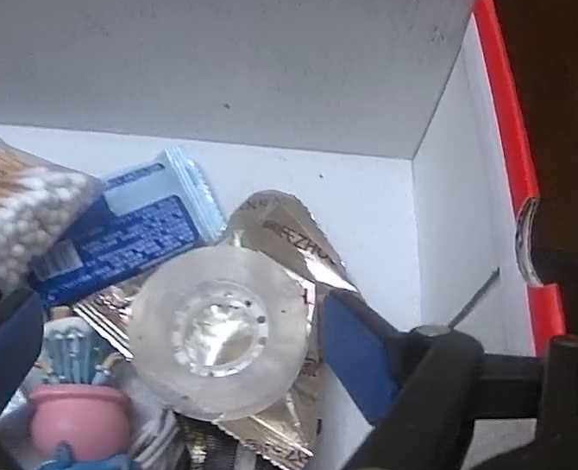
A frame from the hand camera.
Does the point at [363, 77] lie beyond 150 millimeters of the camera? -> Yes.
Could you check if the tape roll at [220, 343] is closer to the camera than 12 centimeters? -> No.
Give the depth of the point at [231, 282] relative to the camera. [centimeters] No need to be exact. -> Close to 23 centimeters.
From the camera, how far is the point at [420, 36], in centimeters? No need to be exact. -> The point at [420, 36] sits about 26 centimeters away.
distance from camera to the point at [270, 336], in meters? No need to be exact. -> 0.22 meters, roughly.
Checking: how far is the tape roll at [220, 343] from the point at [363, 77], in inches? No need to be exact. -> Close to 5 inches.
